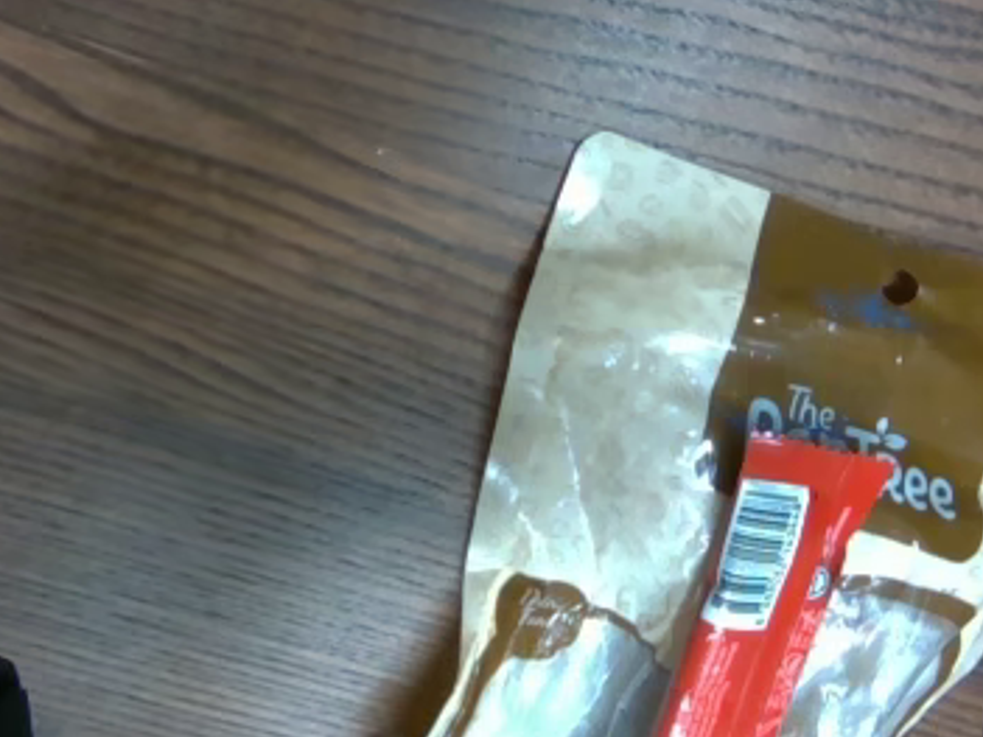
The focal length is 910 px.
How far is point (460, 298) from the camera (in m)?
0.20
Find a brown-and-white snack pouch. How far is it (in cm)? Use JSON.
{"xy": [729, 315], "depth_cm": 19.9}
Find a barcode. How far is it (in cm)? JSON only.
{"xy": [774, 500], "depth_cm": 19.0}
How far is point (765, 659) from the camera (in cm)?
19.9
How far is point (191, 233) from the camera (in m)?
0.20
